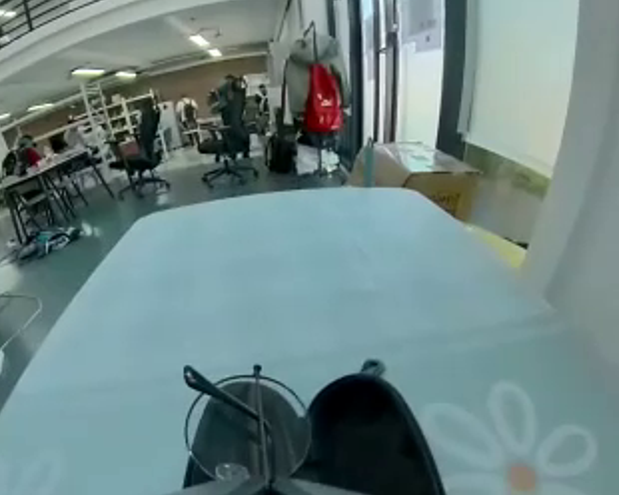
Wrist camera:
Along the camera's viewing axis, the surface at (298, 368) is 9.1 in out.
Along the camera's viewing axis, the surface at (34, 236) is 98.9 in out.
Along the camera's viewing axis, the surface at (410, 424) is 5.5 in out.
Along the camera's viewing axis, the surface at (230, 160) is 155.5 in out.
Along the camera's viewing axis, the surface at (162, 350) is 10.0 in out.
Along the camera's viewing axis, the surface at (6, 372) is 44.1 in out.
